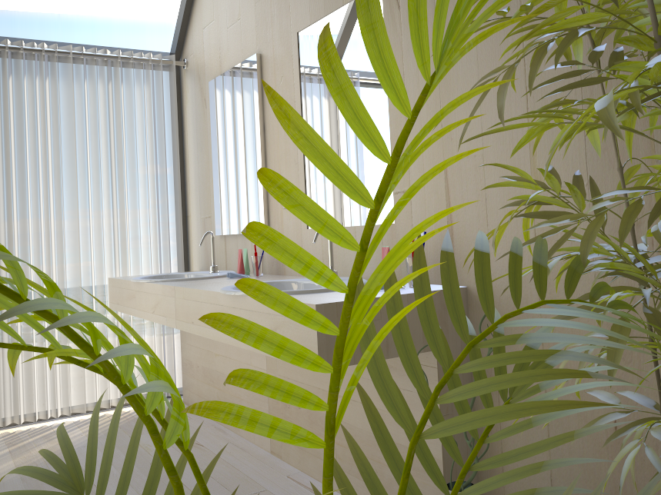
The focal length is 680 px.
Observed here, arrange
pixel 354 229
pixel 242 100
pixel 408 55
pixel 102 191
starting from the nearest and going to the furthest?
pixel 408 55 < pixel 354 229 < pixel 242 100 < pixel 102 191

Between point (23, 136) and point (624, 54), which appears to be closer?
point (624, 54)

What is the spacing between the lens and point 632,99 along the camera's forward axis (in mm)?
785

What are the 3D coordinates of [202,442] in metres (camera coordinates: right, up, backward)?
(-0.60, -0.92, -3.32)

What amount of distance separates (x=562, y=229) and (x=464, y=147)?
1334 millimetres

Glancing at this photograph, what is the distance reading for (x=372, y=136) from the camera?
38cm

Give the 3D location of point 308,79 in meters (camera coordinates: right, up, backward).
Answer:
(-0.10, 0.72, -2.88)

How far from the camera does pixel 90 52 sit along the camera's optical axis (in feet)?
12.8

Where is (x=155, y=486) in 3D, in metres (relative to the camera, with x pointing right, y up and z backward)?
(-0.17, -0.23, -0.67)

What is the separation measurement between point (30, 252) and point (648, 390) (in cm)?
323

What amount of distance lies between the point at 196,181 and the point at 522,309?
12.1 ft

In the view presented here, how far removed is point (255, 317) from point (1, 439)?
2163 millimetres

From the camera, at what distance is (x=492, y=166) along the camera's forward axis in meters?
1.96

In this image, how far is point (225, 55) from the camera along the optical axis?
3.66 metres

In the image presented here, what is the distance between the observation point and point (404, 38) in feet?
7.48

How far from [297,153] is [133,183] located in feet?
4.80

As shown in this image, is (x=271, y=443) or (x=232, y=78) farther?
(x=232, y=78)

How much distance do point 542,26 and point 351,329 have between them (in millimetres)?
451

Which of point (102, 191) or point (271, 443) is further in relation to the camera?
point (102, 191)

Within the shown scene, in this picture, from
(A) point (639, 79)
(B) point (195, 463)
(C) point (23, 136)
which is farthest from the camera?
(C) point (23, 136)

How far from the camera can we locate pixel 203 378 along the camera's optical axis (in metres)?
3.79

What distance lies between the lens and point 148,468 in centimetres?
299

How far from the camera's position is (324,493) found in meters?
0.48
